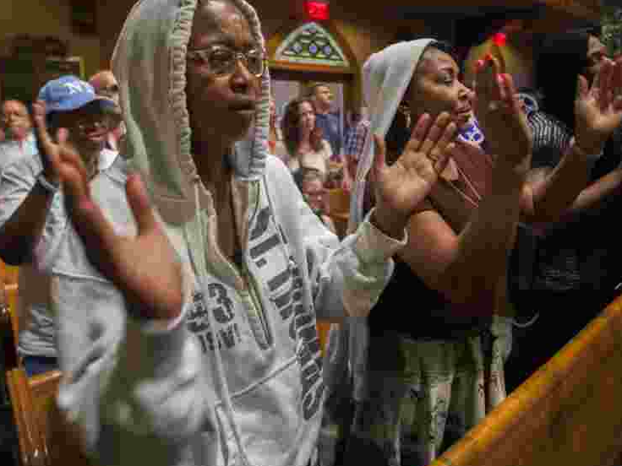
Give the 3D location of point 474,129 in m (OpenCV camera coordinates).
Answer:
(0.70, -0.44, 1.86)

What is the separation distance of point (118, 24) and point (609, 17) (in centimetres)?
1016

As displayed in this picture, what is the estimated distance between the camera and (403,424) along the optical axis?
3.90 feet

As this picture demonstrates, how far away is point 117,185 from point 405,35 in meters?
7.69

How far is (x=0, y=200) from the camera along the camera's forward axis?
5.25 feet

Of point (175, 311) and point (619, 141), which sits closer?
point (175, 311)

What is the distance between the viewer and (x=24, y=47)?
4180 millimetres

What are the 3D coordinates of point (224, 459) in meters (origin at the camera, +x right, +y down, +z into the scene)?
(-0.14, 0.36, 0.74)

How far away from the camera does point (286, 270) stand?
90cm

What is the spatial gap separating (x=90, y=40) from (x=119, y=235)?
16.4 ft

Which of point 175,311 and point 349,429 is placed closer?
point 175,311

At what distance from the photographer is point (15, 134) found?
3.16 m

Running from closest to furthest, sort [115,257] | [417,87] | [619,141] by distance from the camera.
1. [115,257]
2. [417,87]
3. [619,141]

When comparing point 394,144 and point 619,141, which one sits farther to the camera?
point 619,141

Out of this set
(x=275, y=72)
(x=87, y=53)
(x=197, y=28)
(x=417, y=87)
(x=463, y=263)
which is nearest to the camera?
(x=197, y=28)

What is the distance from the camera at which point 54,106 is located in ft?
4.58

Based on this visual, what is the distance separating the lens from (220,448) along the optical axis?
73 centimetres

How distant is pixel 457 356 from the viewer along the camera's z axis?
119cm

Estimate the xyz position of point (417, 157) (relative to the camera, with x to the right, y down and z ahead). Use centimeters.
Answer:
(23, -16, 93)

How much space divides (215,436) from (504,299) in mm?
1080

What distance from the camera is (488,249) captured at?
3.30 feet

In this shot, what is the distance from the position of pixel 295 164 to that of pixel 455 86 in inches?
101

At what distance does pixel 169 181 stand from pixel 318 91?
13.0 ft
